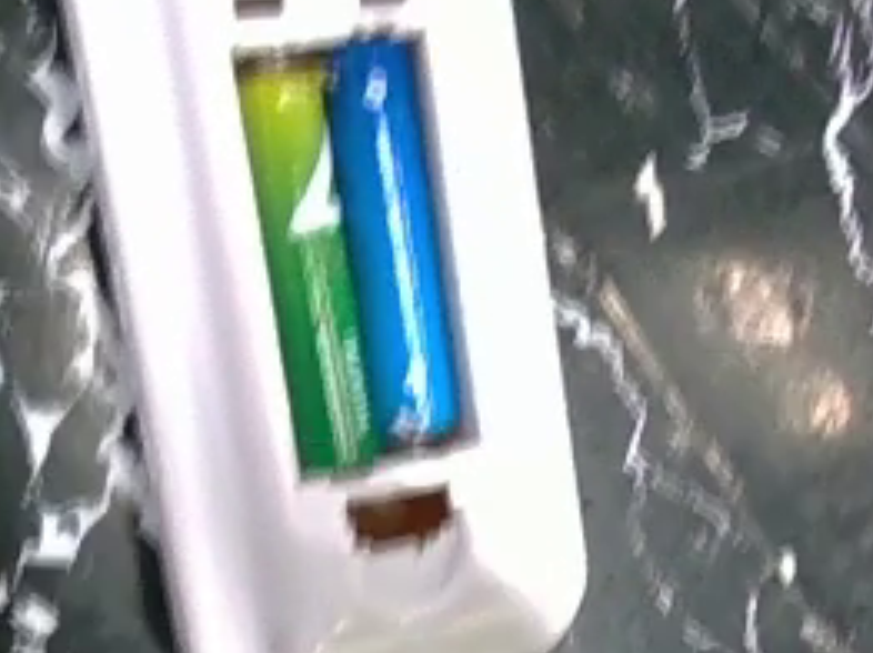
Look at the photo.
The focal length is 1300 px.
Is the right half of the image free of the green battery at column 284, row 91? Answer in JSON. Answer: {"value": "yes"}
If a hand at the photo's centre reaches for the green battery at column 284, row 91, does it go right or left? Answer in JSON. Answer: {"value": "left"}
